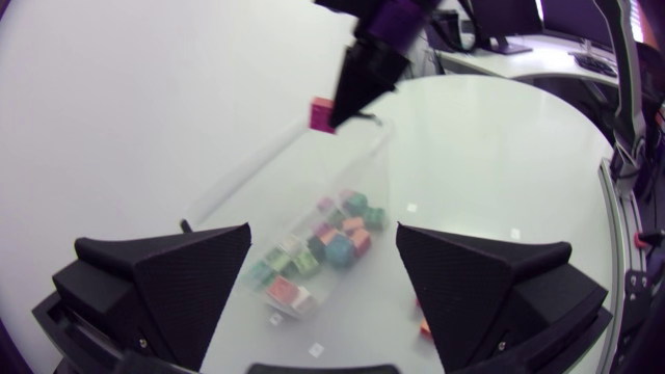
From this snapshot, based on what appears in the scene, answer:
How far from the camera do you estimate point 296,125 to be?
1.321ft

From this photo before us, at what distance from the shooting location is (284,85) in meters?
0.720

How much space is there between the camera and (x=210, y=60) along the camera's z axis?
52.7 cm

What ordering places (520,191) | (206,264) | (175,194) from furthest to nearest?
(175,194) → (520,191) → (206,264)

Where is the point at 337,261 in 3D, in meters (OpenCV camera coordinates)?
(0.019, 0.123, 0.299)

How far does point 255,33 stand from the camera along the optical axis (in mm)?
602

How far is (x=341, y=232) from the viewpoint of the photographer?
0.283 metres

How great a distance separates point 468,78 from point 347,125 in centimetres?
75.0

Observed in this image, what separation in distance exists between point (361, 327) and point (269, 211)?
235 mm

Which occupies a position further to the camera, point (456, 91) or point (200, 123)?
point (456, 91)

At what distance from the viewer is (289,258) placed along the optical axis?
8.71 inches

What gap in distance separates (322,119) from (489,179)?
35.7cm

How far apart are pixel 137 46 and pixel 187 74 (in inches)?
6.38

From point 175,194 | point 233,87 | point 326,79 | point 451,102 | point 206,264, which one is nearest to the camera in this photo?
point 206,264

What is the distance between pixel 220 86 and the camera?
56.6 centimetres

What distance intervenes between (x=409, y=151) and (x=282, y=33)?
54.3 centimetres

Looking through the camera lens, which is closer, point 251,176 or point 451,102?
point 251,176

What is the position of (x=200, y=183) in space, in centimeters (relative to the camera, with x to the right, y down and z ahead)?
(-32.7, 3.7, 56.7)

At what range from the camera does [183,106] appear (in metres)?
0.501

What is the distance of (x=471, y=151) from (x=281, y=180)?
0.411 m

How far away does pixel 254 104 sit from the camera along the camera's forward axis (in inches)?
25.74

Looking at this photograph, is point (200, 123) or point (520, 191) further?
point (200, 123)

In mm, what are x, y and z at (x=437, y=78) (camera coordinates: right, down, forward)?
(478, -378, 845)
